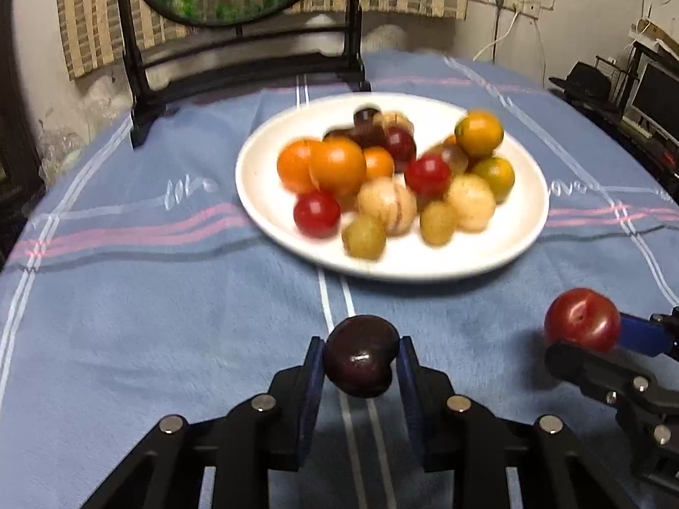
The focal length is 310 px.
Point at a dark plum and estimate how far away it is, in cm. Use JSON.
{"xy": [360, 354], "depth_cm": 10.5}
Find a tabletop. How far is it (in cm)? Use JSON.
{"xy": [123, 329], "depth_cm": 15.8}
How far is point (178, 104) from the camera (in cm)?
40.5
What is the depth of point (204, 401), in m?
0.138
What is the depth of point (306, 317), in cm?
17.2
